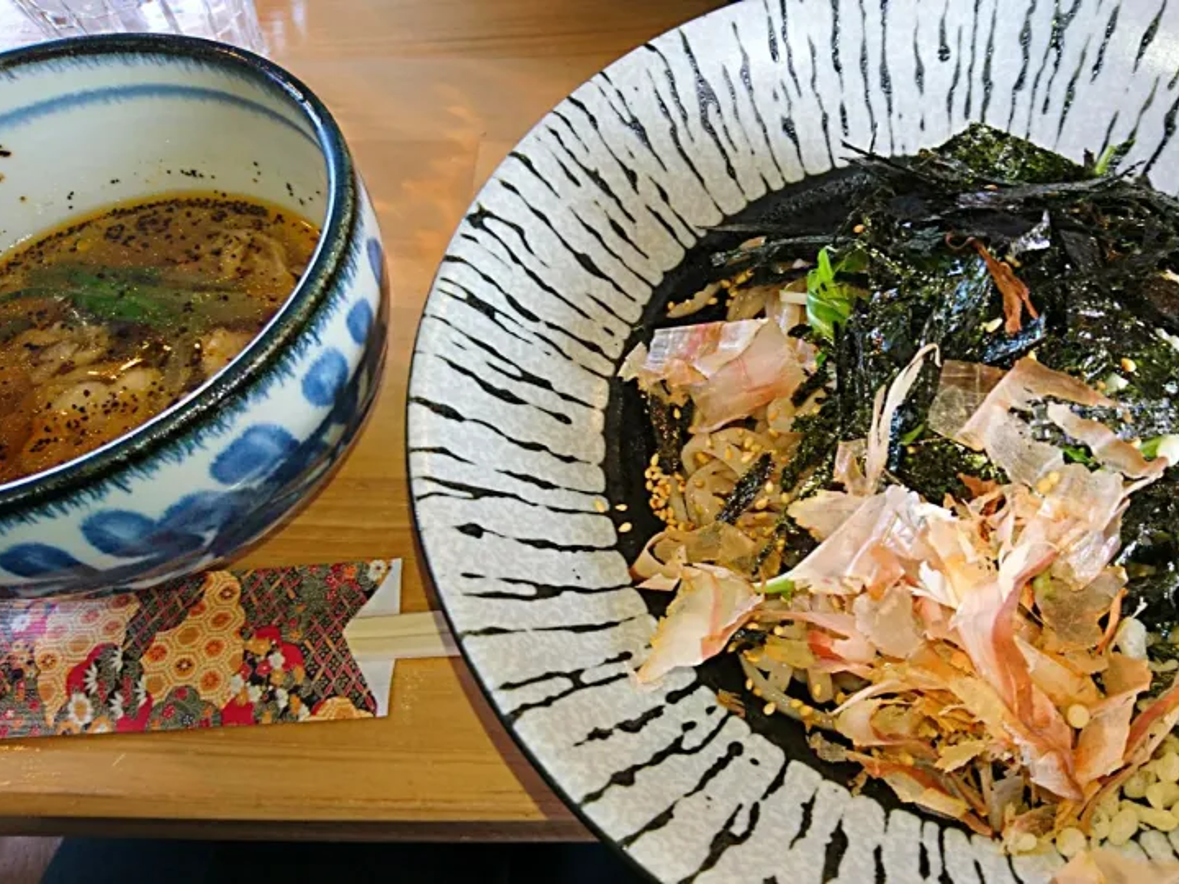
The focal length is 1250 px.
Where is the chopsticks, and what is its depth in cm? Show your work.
Location: (400, 637)
Opposite edges: (344, 639), (452, 635)
Apparent size = √((452 − 344)² + (639 − 635)²) = 108 px
Actual size ≈ 2.7 cm
Depth = focal length × actual size / apparent size = 1250 × 2.7 / 108 = 31.2 cm
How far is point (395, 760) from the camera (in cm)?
29.7
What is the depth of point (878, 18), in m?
0.392
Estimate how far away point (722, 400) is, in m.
0.342
